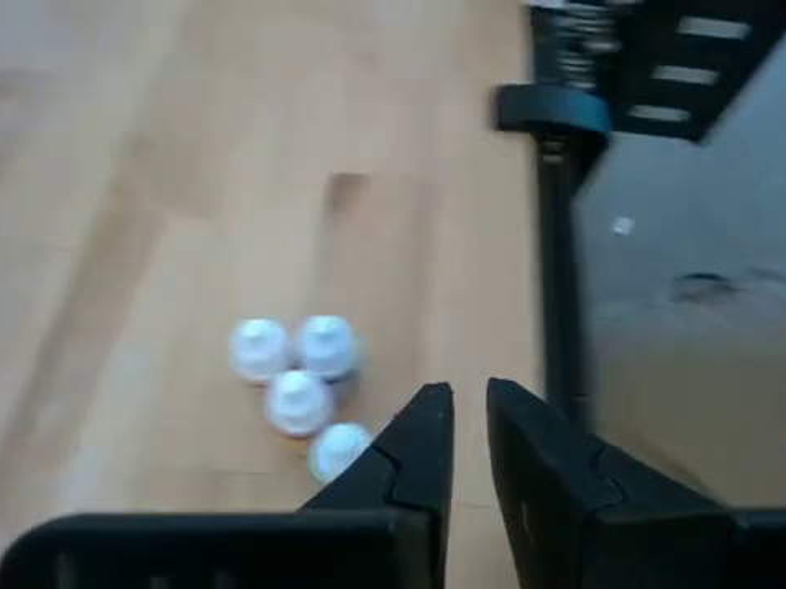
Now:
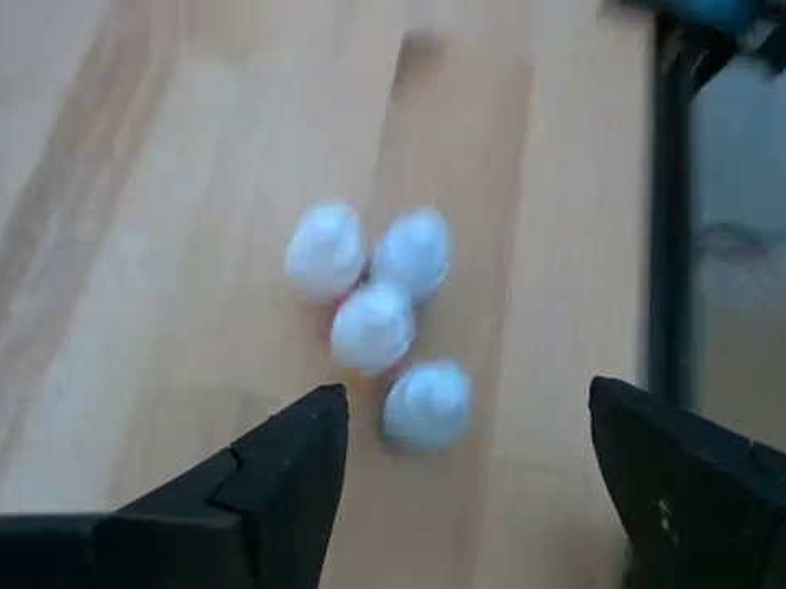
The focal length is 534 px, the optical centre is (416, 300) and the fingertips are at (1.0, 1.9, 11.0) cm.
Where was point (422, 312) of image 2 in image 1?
[339, 386]
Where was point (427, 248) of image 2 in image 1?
[327, 337]
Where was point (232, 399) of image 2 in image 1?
[202, 472]
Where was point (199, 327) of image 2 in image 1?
[177, 418]
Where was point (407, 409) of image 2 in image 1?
[320, 463]
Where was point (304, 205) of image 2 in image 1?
[250, 317]
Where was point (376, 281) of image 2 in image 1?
[303, 368]
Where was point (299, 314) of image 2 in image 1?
[251, 400]
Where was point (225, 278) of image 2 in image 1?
[197, 378]
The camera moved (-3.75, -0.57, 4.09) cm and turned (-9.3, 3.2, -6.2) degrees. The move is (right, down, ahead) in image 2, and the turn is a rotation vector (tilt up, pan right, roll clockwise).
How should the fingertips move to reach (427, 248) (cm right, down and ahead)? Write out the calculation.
Same point in image 1: (327, 337)
Lens distortion: small
Without the rotation = (327, 337) rotated by (9.3, -3.2, 6.2) degrees = (297, 239)
Parallax in x = 297 − 427 = -130 px
Pixels from centre = 297 − 416 = -119 px
Depth = (focal length × move right − pixels from centre × move ahead) / parallax = (534 × (-3.75) − (-119) × 4.09) / (-130) = (-2002.5 − (-486.71)) / (-130) = -1515.79 / (-130) = 11.7 cm
Right of the camera = (x − centre x) × depth / focal length = (427 − 416) × 11.7 / 534 = 0.2 cm
Down from the camera = (y − centre y) × depth / focal length = (248 − 300) × 11.7 / 534 = -1.1 cm
Offset = (right, down, depth) − fingertips = (0.2, -1.1, 11.7) − (1.0, 1.9, 11.0) = (-0.8, -3.0, 0.7) cm
Would the fingertips close on that exact spot? no
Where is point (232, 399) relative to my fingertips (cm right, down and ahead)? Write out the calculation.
Same point in image 1: (202, 472)
Lens distortion: small
Without the rotation = (202, 472) rotated by (9.3, -3.2, 6.2) degrees = (162, 358)
Parallax in x = 162 − 232 = -70 px
Pixels from centre = 162 − 416 = -254 px
Depth = (focal length × move right − pixels from centre × move ahead) / parallax = (534 × (-3.75) − (-254) × 4.09) / (-70) = (-2002.5 − (-1038.86)) / (-70) = -963.64 / (-70) = 13.8 cm
Right of the camera = (x − centre x) × depth / focal length = (232 − 416) × 13.8 / 534 = -4.8 cm
Down from the camera = (y − centre y) × depth / focal length = (399 − 300) × 13.8 / 534 = 2.6 cm
Offset = (right, down, depth) − fingertips = (-4.8, 2.6, 13.8) − (1.0, 1.9, 11.0) = (-5.8, 0.7, 2.8) cm
Would the fingertips close on that exact spot? no
